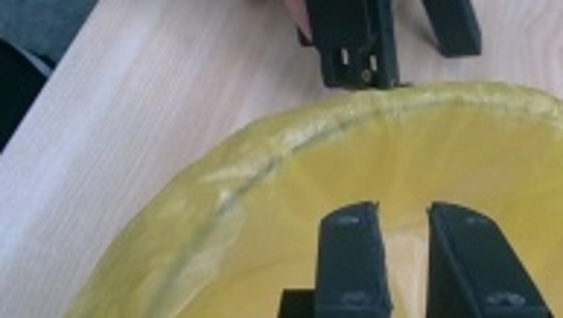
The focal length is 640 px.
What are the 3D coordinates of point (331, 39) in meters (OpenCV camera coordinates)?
(0.021, -0.050, 0.270)

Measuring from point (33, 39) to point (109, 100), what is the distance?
75.9cm

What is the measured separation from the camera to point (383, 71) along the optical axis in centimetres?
27.4

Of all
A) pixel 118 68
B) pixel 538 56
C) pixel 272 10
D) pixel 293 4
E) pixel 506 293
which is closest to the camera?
pixel 506 293

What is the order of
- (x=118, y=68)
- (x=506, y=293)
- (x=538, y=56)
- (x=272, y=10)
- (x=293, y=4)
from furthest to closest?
(x=538, y=56) > (x=272, y=10) > (x=118, y=68) > (x=293, y=4) > (x=506, y=293)

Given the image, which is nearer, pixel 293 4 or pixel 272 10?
pixel 293 4

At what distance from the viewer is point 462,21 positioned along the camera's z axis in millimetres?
334

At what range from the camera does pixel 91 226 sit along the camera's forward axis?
0.894 ft

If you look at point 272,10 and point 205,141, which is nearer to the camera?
point 205,141

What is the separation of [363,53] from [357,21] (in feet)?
0.046

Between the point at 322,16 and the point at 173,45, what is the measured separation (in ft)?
0.289

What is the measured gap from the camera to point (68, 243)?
26.7 centimetres

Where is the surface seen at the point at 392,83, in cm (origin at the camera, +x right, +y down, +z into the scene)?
(4.9, -3.3, 28.1)

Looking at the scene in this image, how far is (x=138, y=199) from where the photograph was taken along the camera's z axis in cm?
28.3

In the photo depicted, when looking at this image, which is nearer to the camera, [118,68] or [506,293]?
[506,293]

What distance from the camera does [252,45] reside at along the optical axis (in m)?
0.333

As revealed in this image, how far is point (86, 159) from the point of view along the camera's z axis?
286mm

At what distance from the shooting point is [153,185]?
28.7cm

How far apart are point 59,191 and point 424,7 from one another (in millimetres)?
201

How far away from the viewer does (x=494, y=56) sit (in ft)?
1.220

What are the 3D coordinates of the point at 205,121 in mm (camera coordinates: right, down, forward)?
(-35, -17, 307)

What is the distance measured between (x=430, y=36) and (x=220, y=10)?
120mm
